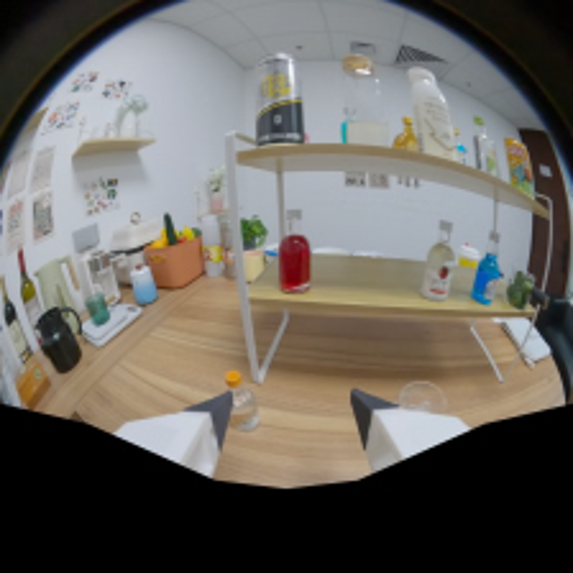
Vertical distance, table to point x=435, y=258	21.4 cm.
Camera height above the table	28.0 cm.
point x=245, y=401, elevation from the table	6.2 cm.
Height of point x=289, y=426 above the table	0.0 cm.
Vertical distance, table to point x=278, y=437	0.0 cm.
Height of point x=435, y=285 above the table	18.2 cm.
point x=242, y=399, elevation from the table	6.6 cm.
